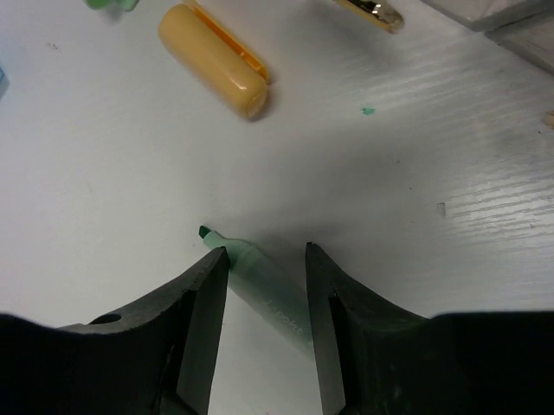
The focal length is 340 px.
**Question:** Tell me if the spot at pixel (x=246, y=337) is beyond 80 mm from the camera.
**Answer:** Yes.

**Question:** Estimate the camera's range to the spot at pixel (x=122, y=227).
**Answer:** 175 mm.

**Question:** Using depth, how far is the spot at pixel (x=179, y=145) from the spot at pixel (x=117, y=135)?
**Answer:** 33 mm.

